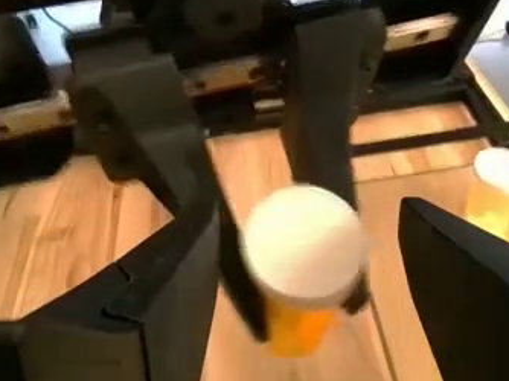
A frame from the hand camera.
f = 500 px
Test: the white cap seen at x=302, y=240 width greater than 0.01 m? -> yes
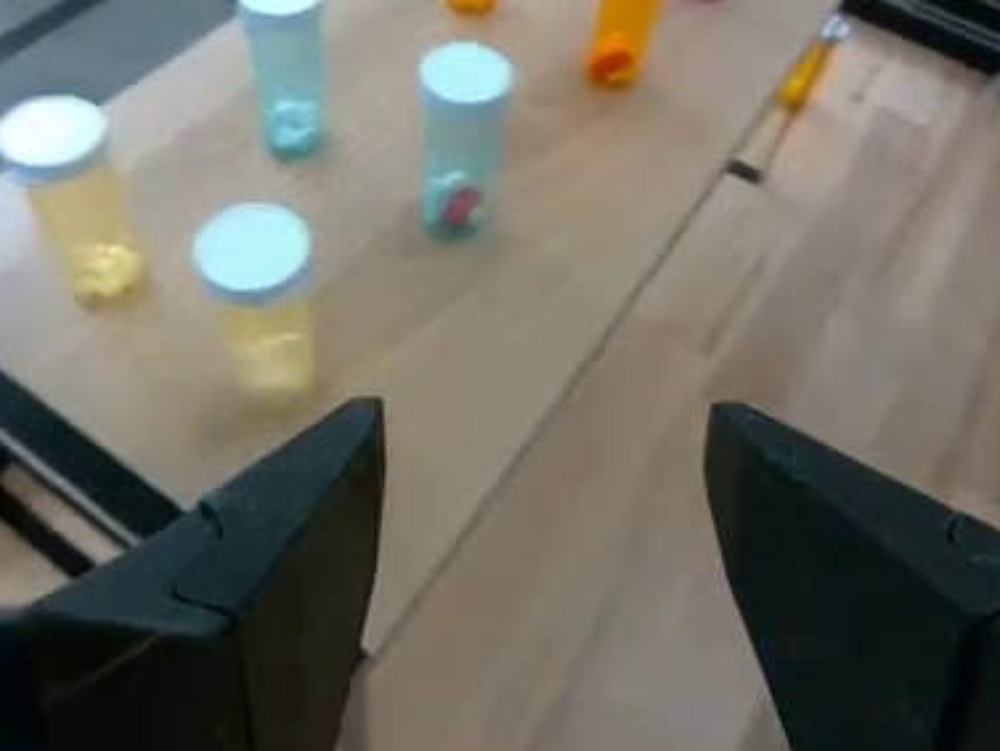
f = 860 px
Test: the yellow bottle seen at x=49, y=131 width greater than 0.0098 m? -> yes
